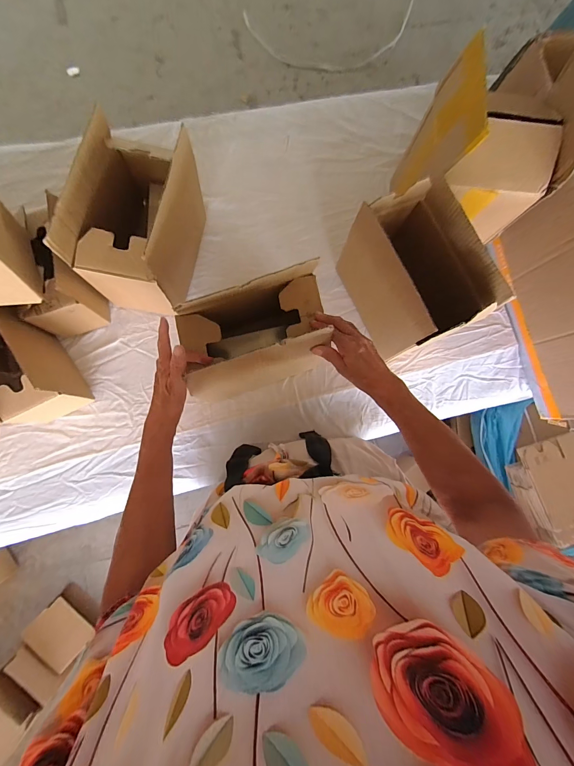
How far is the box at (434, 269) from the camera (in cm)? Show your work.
Edges: (382, 198), (449, 332)
Physical size ≈ 27.2 cm
Apparent size = √((449 − 382)² + (332 − 198)²) = 150 px
Focal length ≈ 320 px
Distance from the camera = focal length × physical size / apparent size = 320 × 27.2 / 150 = 58.0 cm
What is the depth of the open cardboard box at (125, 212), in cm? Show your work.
Edges: (181, 126), (136, 309)
Physical size ≈ 33.1 cm
Apparent size = √((181 − 136)² + (309 − 126)²) = 188 px
Distance from the camera = focal length × physical size / apparent size = 320 × 33.1 / 188 = 56.3 cm
